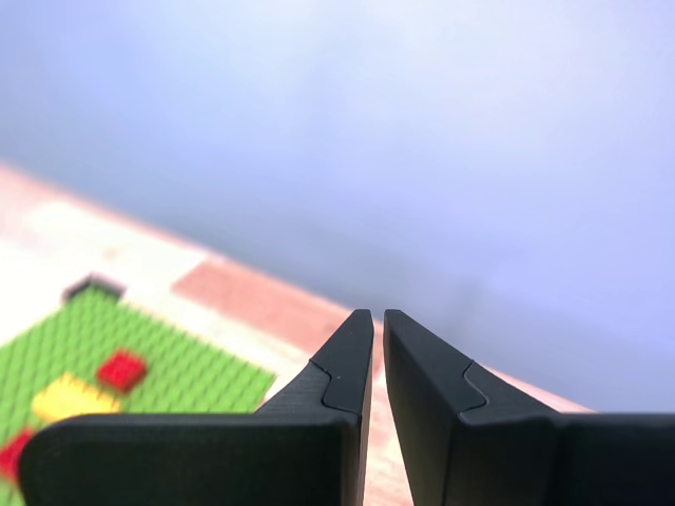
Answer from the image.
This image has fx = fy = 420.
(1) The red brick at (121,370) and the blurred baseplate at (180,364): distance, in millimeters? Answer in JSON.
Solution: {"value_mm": 57}
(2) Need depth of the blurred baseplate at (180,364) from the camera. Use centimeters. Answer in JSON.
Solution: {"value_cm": 43.6}
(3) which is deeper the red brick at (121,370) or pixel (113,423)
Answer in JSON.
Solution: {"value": "red brick at (121,370)"}
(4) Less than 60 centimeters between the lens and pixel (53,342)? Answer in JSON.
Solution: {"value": true}
